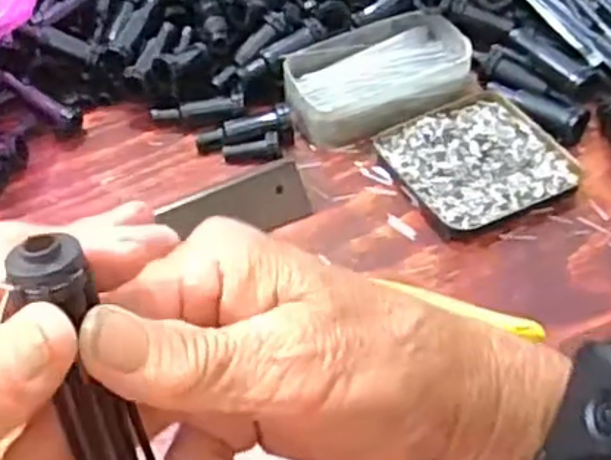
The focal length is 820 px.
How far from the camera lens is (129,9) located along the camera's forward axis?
590 mm

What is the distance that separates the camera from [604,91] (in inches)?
21.48

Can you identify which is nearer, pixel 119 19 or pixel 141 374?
pixel 141 374

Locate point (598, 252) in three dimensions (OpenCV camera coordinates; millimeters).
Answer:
(162, 12, 489)

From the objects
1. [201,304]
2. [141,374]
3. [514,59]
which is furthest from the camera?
[514,59]

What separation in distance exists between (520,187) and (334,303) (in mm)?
312

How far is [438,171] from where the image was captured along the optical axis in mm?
526

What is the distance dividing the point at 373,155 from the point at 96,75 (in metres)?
0.211

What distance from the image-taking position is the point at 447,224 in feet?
1.633

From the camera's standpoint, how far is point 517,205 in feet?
1.663

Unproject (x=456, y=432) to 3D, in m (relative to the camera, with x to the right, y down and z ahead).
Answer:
(0.043, 0.059, 0.250)

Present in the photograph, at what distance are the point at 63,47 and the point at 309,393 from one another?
1.385 feet

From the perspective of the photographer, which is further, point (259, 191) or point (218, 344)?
point (259, 191)

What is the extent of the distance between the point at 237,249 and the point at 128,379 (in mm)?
52

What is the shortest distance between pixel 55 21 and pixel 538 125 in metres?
0.344

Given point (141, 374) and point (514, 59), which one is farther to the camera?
point (514, 59)

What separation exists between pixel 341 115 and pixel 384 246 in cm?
9.4

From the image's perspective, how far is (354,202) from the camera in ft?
1.702

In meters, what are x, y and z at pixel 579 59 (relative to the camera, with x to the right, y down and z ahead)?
(0.175, -0.111, 0.555)

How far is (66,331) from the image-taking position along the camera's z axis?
19.2 cm

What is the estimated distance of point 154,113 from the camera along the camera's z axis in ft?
1.848

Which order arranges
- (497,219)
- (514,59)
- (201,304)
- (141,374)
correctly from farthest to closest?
1. (514,59)
2. (497,219)
3. (201,304)
4. (141,374)

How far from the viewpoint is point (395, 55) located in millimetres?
578
